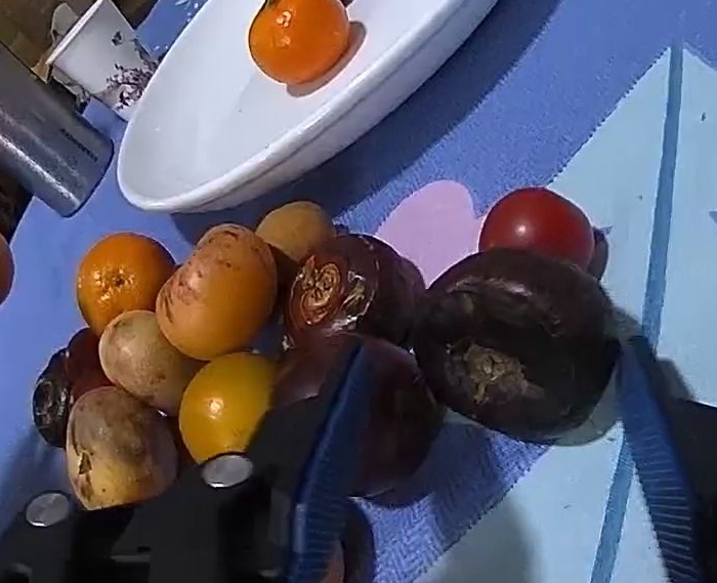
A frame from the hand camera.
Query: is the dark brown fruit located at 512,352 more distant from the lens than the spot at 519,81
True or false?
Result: false
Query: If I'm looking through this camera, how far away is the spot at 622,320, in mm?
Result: Depth: 133 mm.
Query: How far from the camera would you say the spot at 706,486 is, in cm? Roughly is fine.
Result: The camera is 7 cm from the spot at 706,486.
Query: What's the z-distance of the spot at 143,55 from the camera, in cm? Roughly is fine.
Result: Around 45 cm.
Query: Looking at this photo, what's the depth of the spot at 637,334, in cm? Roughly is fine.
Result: I'd say 13 cm.
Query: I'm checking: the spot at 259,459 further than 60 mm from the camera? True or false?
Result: true
